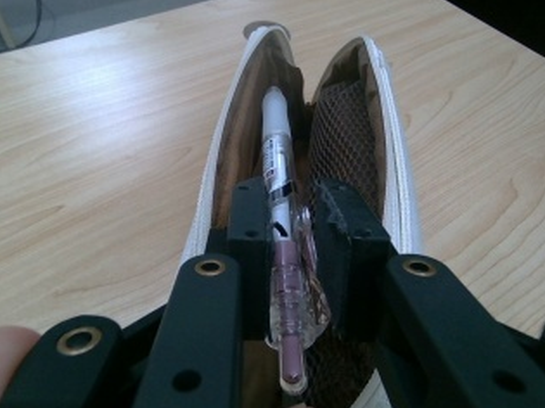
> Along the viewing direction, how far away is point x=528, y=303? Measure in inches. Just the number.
9.6
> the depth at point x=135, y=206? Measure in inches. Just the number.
9.7
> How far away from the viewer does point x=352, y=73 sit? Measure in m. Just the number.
0.213
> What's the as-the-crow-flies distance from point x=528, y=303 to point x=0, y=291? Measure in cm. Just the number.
31.8
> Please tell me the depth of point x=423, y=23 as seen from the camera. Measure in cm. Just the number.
43.6
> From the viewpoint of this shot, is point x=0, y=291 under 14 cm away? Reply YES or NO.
NO
